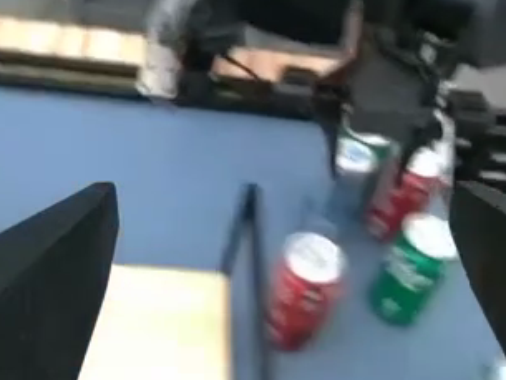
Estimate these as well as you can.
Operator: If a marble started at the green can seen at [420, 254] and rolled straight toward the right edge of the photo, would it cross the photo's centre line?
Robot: no
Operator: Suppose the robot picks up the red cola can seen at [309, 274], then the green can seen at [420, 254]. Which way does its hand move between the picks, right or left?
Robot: right
